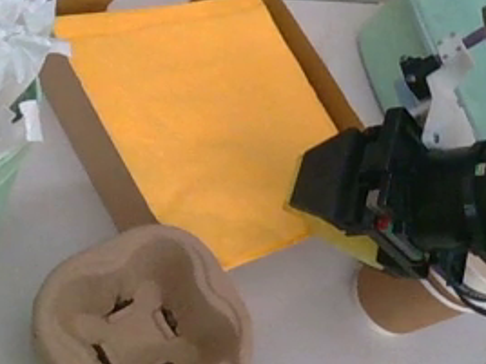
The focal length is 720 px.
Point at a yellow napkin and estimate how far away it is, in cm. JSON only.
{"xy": [207, 105], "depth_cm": 53.2}
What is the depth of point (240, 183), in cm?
51.5
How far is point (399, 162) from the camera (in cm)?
38.5
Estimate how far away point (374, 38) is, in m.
0.696
